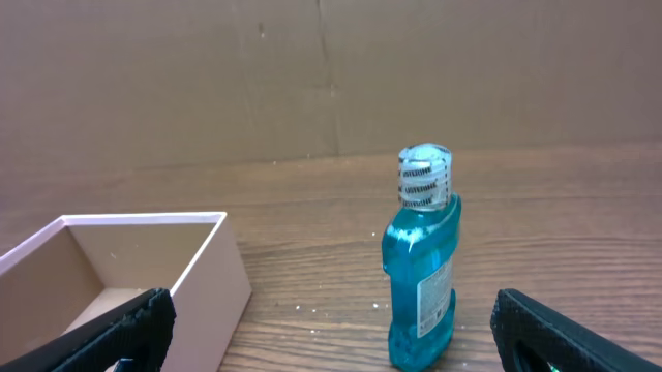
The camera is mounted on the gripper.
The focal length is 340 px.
> Estimate how far from the lens the teal mouthwash bottle is. Roughly is fine.
Estimated at 8 inches.
> what sideways move puts the gripper in line with the teal mouthwash bottle? Roughly is fine.
I'd say 2 inches right.
